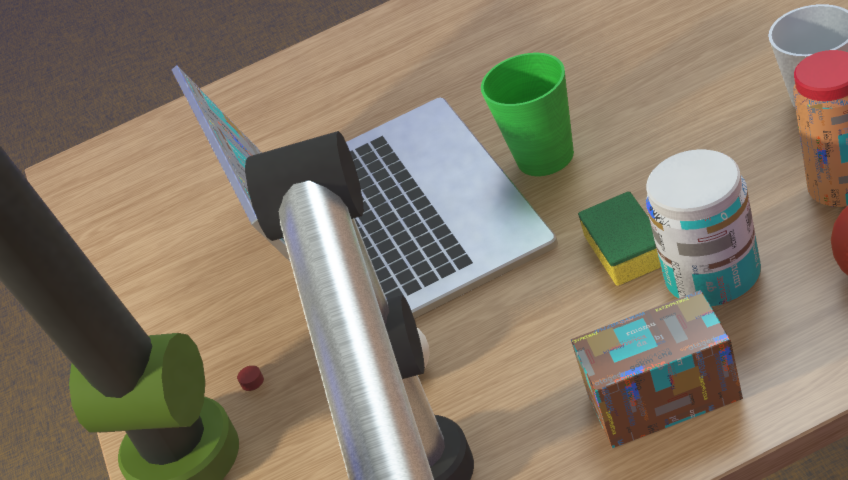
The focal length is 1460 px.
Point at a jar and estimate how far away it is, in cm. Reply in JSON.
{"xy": [703, 226], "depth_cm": 125.5}
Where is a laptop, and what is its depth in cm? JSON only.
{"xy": [413, 201], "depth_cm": 154.0}
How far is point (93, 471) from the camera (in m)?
2.354
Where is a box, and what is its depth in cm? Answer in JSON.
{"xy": [658, 368], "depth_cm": 119.0}
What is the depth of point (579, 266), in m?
1.414
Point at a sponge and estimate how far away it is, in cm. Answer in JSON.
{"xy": [621, 237], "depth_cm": 138.0}
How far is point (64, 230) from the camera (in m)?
1.156
